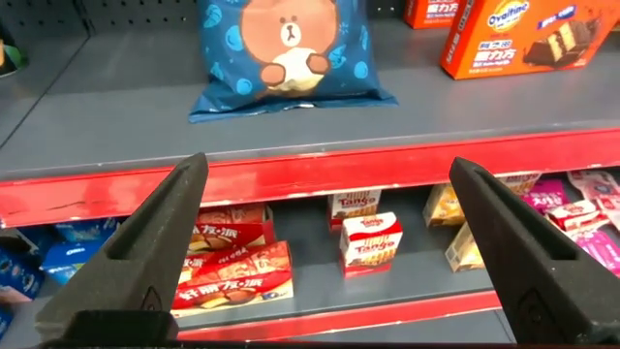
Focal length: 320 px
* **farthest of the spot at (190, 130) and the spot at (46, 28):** the spot at (46, 28)
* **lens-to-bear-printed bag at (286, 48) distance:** 27.7 cm
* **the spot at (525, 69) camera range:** 36.2 cm
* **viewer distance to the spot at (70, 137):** 29.8 cm
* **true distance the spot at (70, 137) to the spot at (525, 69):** 48.5 cm
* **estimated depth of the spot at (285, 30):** 27.2 cm
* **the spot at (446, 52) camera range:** 36.3 cm
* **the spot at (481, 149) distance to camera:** 29.8 cm
